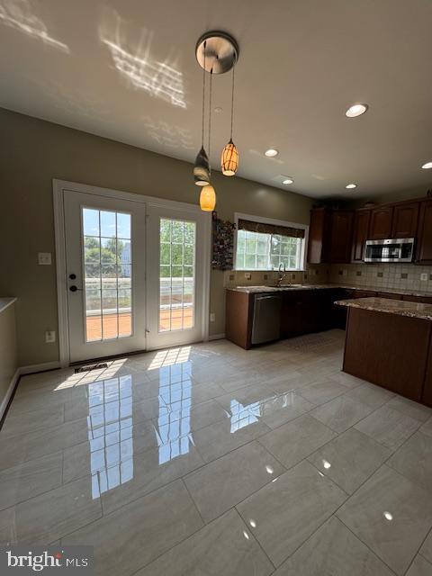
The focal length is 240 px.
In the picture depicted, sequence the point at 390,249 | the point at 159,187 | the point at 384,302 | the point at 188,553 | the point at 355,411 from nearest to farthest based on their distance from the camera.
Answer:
1. the point at 188,553
2. the point at 355,411
3. the point at 384,302
4. the point at 159,187
5. the point at 390,249

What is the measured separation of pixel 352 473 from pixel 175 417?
49.5 inches

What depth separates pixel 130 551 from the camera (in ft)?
3.40

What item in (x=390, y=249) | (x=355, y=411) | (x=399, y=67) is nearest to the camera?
(x=399, y=67)

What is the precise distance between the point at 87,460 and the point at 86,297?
5.69 ft

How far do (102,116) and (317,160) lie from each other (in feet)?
8.44

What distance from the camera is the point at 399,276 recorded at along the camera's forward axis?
14.5ft

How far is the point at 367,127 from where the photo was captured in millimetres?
2291

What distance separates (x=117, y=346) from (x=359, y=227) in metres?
4.79

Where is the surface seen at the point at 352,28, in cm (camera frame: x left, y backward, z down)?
(-78, -135, -148)

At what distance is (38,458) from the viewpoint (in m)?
1.50

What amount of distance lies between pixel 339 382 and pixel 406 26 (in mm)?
2773

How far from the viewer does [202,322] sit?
364cm

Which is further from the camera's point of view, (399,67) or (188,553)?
(399,67)

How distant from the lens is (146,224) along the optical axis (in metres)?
3.02

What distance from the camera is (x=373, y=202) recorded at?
15.0 feet

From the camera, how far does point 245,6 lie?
1.25 metres

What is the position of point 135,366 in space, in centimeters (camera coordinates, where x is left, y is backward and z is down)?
(95, -279, 93)

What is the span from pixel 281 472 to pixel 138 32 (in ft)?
9.20

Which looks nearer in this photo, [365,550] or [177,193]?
[365,550]

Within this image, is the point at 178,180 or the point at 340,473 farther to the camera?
the point at 178,180

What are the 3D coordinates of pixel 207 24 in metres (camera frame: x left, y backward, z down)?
(0.05, -1.36, -1.51)

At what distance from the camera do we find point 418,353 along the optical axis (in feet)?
7.24
